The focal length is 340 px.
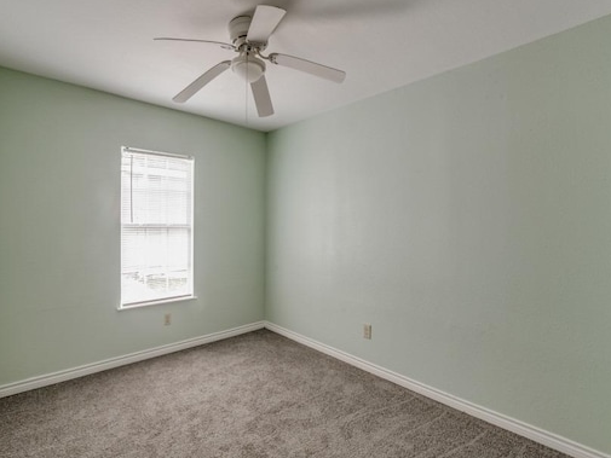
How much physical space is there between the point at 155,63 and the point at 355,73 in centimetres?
144

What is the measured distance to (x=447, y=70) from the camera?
2538 mm

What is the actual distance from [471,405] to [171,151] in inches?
128

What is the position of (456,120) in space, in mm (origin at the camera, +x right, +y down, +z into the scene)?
(1059, -775, 2507)

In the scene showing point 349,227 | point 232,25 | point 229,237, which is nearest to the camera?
point 232,25

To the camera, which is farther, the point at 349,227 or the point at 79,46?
the point at 349,227

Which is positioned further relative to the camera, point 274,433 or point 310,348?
point 310,348

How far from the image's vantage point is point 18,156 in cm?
238

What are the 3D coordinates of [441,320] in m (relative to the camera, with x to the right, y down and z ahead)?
(0.97, 0.67, 2.58)

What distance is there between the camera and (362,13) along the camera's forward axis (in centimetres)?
184

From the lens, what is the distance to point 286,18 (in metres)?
1.86

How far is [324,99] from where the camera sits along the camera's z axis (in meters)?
3.08

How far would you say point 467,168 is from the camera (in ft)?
8.03

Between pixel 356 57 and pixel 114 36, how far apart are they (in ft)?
5.03

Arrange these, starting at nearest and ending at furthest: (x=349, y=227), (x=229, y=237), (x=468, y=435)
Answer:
(x=468, y=435)
(x=349, y=227)
(x=229, y=237)

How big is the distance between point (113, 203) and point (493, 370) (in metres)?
3.19

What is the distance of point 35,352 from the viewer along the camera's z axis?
8.16 ft

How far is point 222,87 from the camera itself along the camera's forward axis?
2733mm

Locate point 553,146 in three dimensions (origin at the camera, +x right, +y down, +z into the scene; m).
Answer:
(1.42, -0.48, 2.10)

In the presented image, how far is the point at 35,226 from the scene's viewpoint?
2.47m

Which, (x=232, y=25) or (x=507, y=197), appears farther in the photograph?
(x=507, y=197)

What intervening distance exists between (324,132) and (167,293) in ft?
7.44

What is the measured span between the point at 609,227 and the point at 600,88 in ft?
2.45
